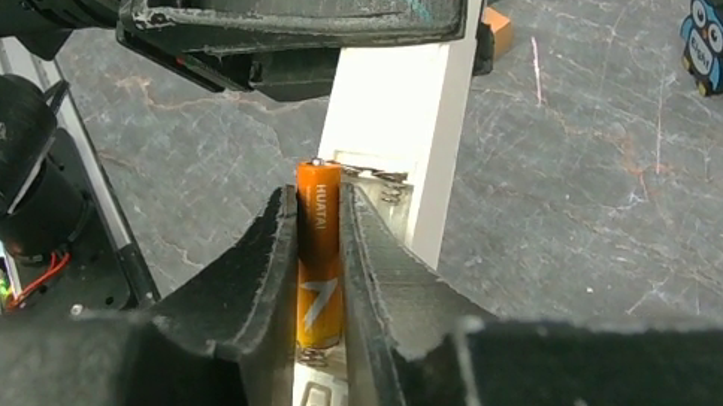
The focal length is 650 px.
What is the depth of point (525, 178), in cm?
42.3
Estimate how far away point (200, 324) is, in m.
0.073
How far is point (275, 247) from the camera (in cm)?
10.3
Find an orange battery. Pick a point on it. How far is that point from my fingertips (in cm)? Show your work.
Where the fingertips would meet: pixel (319, 200), depth: about 14.9 cm
Orange battery: pixel (321, 311), depth: about 14.7 cm
Ahead = object depth - fingertip depth = 14.7 - 14.9 = -0.2 cm
Right of the fingertips: about 0.1 cm
Down from the fingertips: about 2.5 cm
Distance = sqrt(ahead^2 + right^2 + down^2) = sqrt((-0.2)^2 + 0.1^2 + 2.5^2) = 2.5 cm
